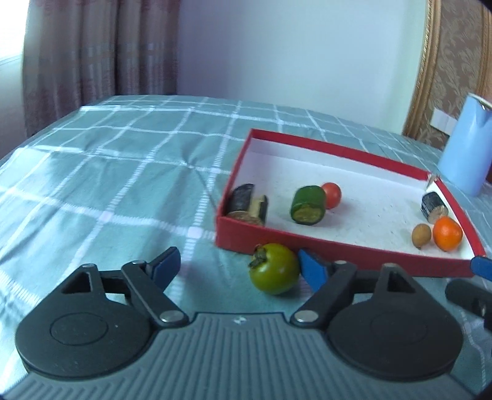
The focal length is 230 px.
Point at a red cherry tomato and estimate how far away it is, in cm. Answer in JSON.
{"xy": [331, 194], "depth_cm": 22.1}
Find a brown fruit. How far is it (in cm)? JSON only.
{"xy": [421, 235], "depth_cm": 18.4}
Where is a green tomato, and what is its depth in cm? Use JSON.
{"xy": [274, 272], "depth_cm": 13.3}
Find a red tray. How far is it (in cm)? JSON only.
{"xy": [353, 255], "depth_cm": 15.3}
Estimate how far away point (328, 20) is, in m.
0.757
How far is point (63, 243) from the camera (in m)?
0.151
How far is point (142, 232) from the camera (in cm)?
17.8
